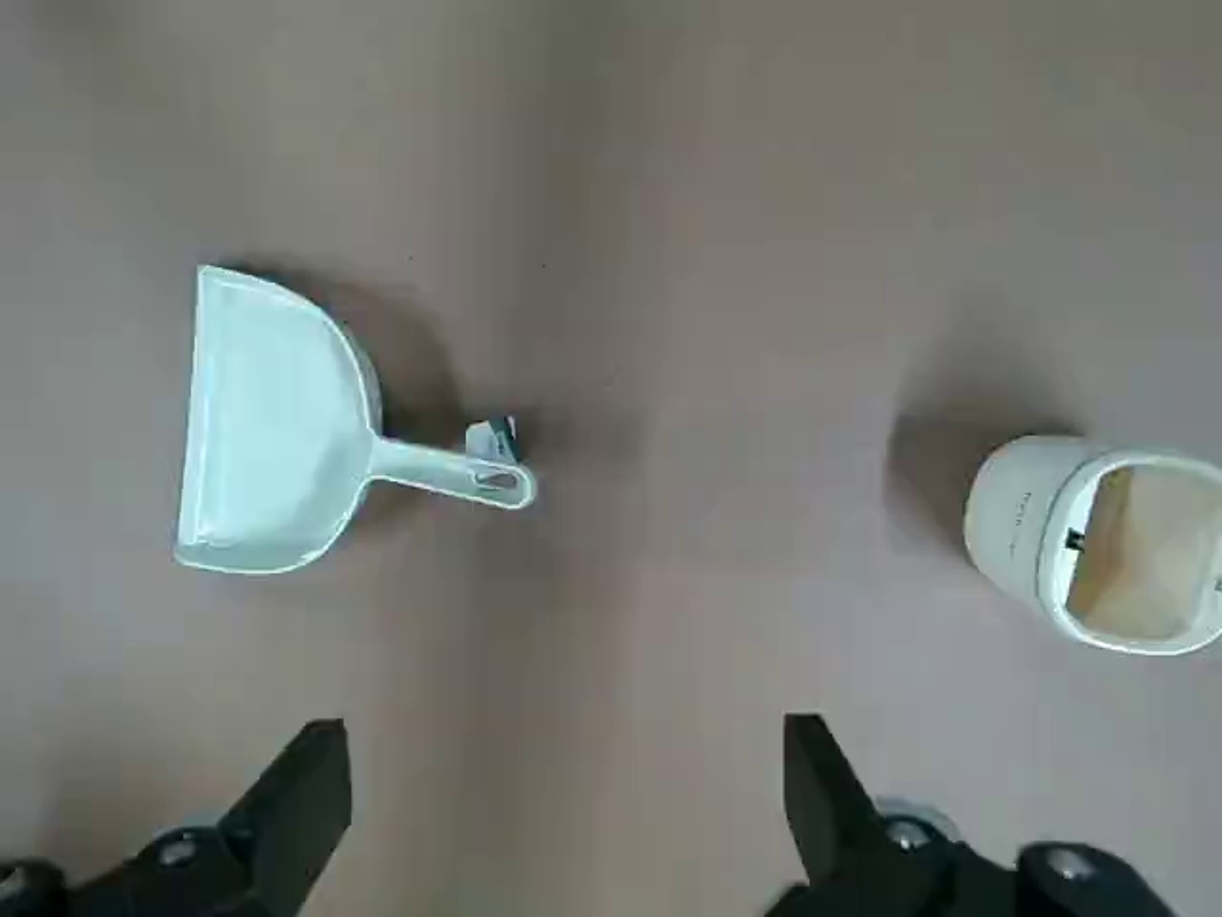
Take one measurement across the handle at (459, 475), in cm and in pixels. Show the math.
True size ≈ 12.0 cm
Edge pixels: (371, 457), (535, 492)
Size in the image = √((535 − 371)² + (492 − 457)²) = 168 px
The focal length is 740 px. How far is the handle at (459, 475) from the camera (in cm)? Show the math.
Distance = focal length × true size / size in the image = 740 × 12.0 / 168 = 52.9 cm
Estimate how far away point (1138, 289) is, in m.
0.561
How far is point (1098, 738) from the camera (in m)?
0.615
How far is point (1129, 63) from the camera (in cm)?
53.7
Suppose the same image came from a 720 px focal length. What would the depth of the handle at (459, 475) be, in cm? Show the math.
Distance = focal length × true size / size in the image = 720 × 12.0 / 168 = 51.4 cm
